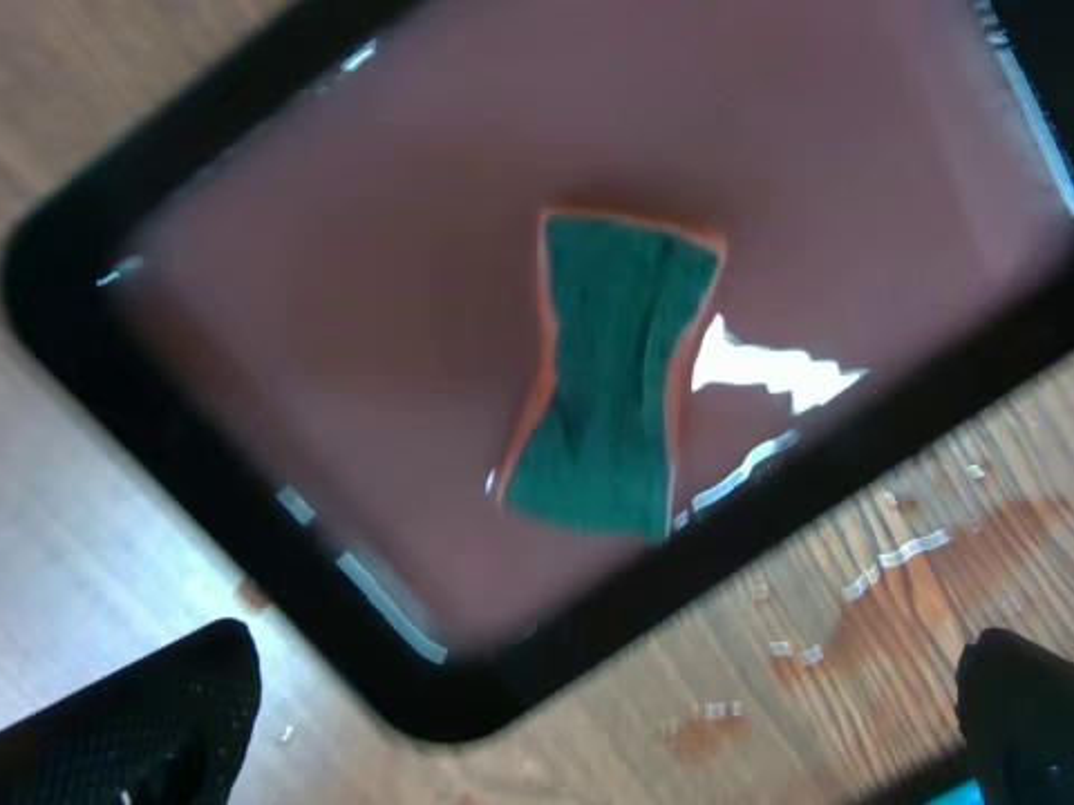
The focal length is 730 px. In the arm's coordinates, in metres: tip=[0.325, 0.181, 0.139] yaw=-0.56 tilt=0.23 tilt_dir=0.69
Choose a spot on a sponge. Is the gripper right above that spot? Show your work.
Sponge: at (609, 370)
Where the gripper would land: (574, 408)
Error right in the image ≈ 0.010 m
Error up in the image ≈ 0.012 m
Image right, in the arm's axes = (cos(yaw), sin(yaw)) = (cos(-0.56), sin(-0.56)) = (0.847, -0.531)
Image up, in the arm's axes = (-sin(yaw), cos(yaw)) = (0.531, 0.847)
Move = error right × image right + error up × image up = 0.010 × (0.847, -0.531) + 0.012 × (0.531, 0.847) = (0.015, 0.005) m
New position = tip + move = (0.325, 0.181) + (0.015, 0.005) = (0.340, 0.186) m
Distance to move = √(0.015² + 0.005²) = 0.016 m
Lined up (within 0.02 m)? 0.016 < 0.02, so yes
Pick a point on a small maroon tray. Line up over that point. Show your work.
Small maroon tray: at (97, 258)
Where the gripper would land: (574, 408)
Error right in the image ≈ -0.132 m
Error up in the image ≈ 0.046 m
Image right, in the arm's axes = (cos(yaw), sin(yaw)) = (cos(-0.56), sin(-0.56)) = (0.847, -0.531)
Image up, in the arm's axes = (-sin(yaw), cos(yaw)) = (0.531, 0.847)
Move = error right × image right + error up × image up = -0.132 × (0.847, -0.531) + 0.046 × (0.531, 0.847) = (-0.087, 0.109) m
New position = tip + move = (0.325, 0.181) + (-0.087, 0.109) = (0.238, 0.290) m
Distance to move = √((-0.087)² + 0.109²) = 0.139 m
Lined up before moving (within 0.02 m)? 0.139 ≥ 0.02, so no
